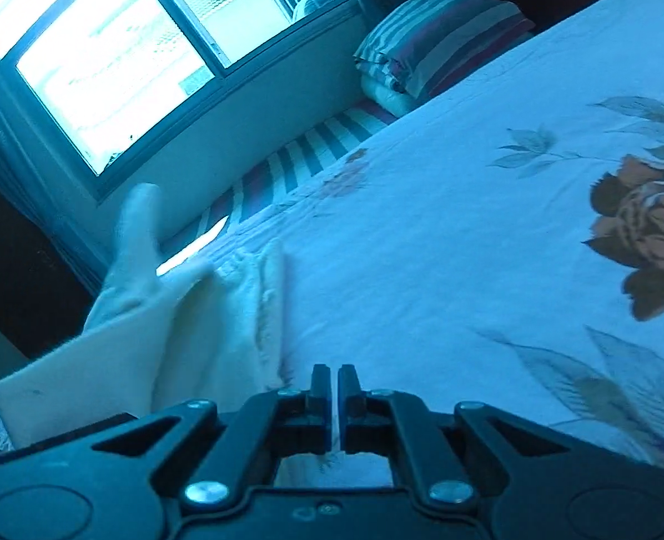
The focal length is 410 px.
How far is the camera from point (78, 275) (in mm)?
1855

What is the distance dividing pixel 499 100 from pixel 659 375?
0.307m

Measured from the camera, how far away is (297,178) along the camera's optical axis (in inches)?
58.82

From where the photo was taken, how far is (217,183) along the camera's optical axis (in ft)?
6.417

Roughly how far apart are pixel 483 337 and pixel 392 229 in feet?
0.427

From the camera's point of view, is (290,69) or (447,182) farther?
(290,69)

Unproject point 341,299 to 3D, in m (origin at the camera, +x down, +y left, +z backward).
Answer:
(0.019, -0.006, -0.269)

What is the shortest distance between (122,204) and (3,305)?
1.147m

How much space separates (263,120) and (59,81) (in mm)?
1136

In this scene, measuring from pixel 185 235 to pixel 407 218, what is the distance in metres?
1.740

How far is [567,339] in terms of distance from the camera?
155 mm

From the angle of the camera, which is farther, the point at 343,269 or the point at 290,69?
the point at 290,69

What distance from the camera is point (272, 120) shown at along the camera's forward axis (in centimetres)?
186.5

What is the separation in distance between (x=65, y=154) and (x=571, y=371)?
7.507 feet

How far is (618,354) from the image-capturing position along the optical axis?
0.440ft

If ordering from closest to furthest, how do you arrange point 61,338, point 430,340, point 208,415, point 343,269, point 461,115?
point 208,415 → point 430,340 → point 343,269 → point 461,115 → point 61,338

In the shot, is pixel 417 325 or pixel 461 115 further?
pixel 461 115

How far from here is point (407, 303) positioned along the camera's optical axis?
0.230 meters

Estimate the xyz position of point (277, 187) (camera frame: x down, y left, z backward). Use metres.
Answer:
(-0.310, 0.203, -1.537)

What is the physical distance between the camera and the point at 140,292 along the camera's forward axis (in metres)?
0.190

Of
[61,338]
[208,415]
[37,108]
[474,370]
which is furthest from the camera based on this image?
[61,338]

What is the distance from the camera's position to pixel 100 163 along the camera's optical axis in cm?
191.3

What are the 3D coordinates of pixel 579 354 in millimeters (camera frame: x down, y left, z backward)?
(34, -102, -146)
